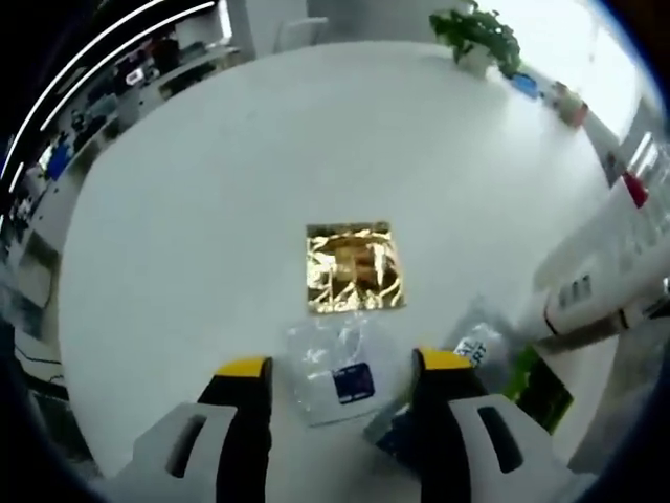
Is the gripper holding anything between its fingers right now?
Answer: No, its fingers are open.
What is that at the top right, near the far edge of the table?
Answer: It is a leafy green plant in a pot.
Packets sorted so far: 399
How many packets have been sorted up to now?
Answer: 399 packets
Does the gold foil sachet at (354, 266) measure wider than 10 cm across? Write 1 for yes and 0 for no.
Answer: 0
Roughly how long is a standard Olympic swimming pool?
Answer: 50 metres
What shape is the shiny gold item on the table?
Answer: Roughly square
